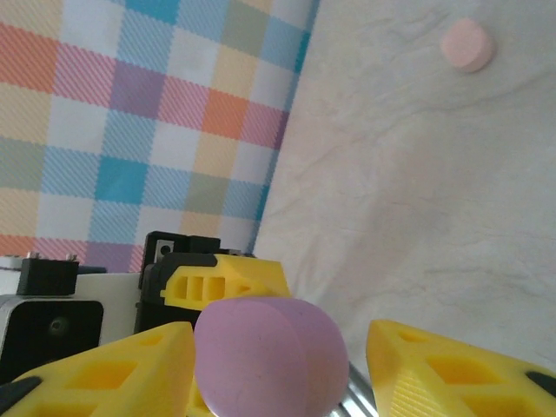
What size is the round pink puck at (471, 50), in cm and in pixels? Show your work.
True span: about 5.7 cm
Opposite edges: (450, 29), (486, 65)
Span in the image = sqrt((486 - 450)^2 + (65 - 29)^2) = 51 px
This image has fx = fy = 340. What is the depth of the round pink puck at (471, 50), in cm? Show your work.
Distance from the camera = focal length * true span / span in the image = 340 * 5.7 / 51 = 38.0 cm
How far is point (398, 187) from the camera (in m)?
0.44
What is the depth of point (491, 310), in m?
0.33
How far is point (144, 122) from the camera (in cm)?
65.5
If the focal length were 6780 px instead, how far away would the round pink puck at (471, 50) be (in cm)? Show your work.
Distance from the camera = focal length * true span / span in the image = 6780 * 5.7 / 51 = 757.8 cm
